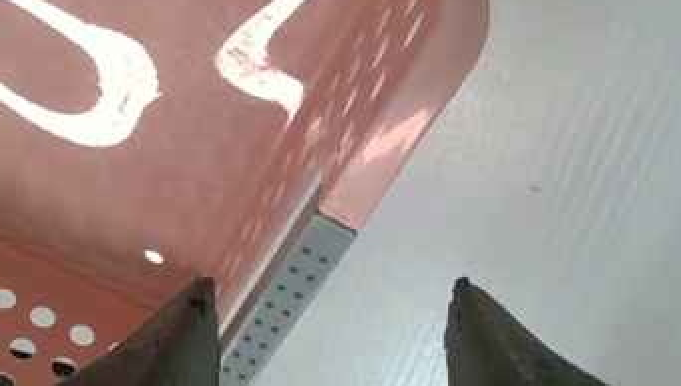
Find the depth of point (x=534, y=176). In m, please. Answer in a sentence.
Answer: Along the camera's viewing axis, point (x=534, y=176) is 0.268m out.
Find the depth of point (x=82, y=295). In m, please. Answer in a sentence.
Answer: Along the camera's viewing axis, point (x=82, y=295) is 0.312m out.
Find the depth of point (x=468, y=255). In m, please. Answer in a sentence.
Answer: Along the camera's viewing axis, point (x=468, y=255) is 0.288m out.
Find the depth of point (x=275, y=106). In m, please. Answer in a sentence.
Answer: Along the camera's viewing axis, point (x=275, y=106) is 0.266m out.
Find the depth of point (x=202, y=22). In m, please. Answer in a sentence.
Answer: Along the camera's viewing axis, point (x=202, y=22) is 0.254m out.
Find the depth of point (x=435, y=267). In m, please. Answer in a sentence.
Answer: Along the camera's viewing axis, point (x=435, y=267) is 0.293m out.
